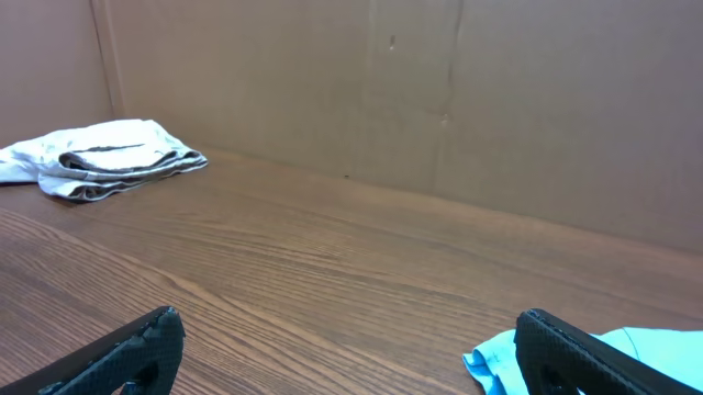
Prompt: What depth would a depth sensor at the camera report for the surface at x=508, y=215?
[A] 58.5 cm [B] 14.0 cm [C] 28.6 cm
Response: A

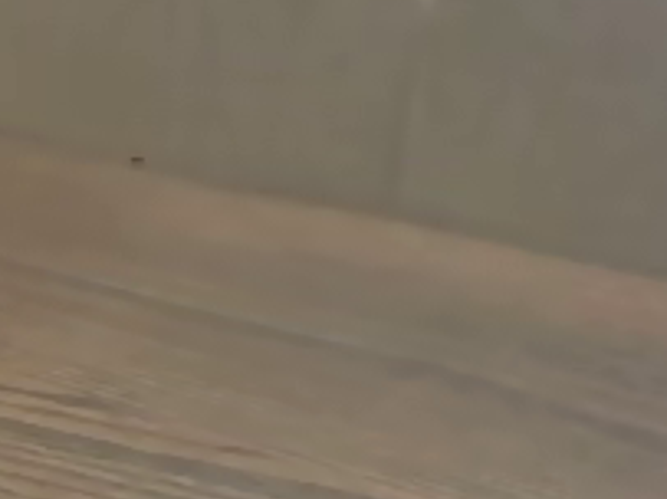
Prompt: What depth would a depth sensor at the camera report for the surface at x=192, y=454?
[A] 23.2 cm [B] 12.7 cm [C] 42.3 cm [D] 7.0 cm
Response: C

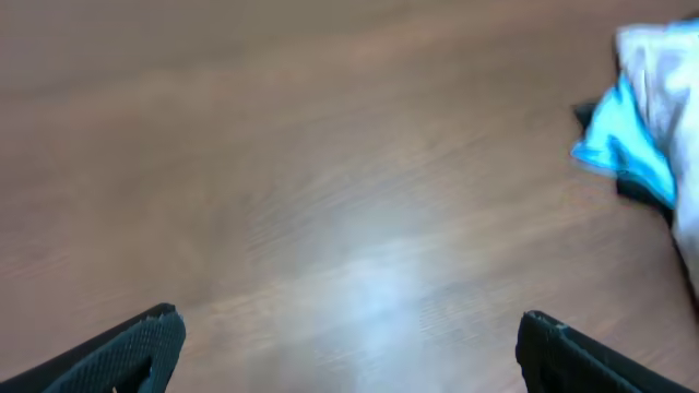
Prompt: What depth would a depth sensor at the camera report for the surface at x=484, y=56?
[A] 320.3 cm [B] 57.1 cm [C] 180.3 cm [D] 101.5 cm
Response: B

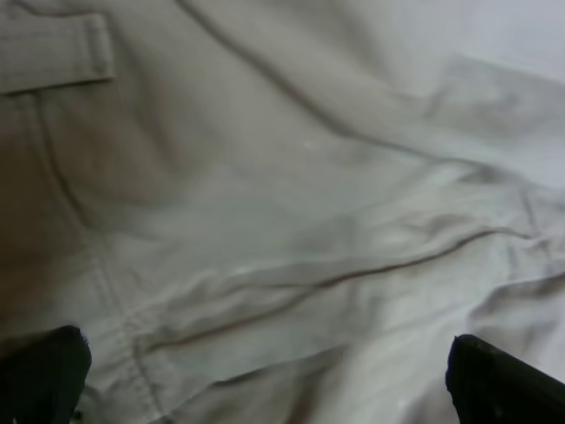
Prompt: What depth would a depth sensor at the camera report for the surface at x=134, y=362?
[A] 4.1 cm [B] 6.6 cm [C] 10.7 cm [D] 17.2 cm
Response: C

